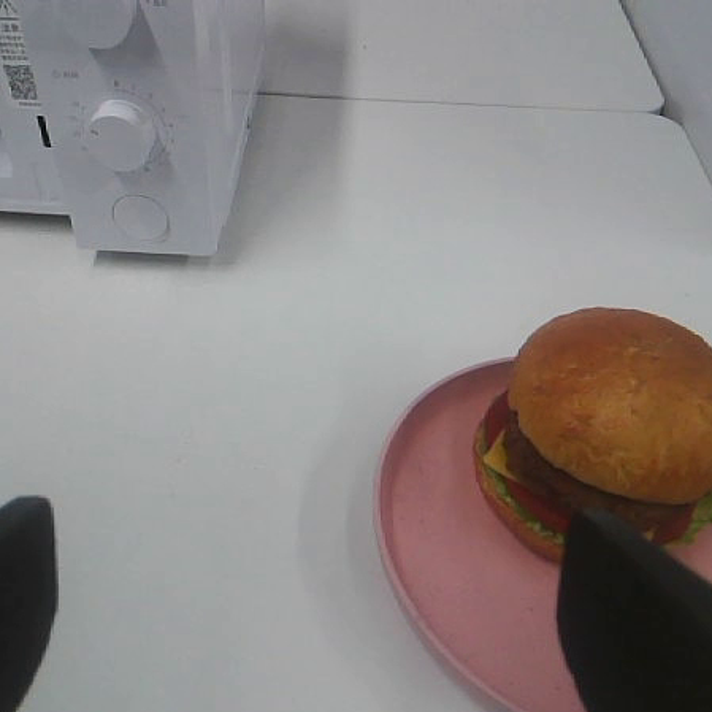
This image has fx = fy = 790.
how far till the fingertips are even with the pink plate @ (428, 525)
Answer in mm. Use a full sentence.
The along-axis distance from the fingertips to the pink plate @ (428, 525) works out to 227mm.
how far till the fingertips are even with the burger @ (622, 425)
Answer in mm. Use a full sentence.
The along-axis distance from the fingertips to the burger @ (622, 425) works out to 189mm.
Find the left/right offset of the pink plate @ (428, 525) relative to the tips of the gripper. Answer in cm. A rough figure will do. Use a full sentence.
The off-center distance of the pink plate @ (428, 525) from the gripper centerline is 6cm right.
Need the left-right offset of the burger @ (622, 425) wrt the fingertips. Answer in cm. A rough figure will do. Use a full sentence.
The side offset from the fingertips to the burger @ (622, 425) works out to 13cm right.
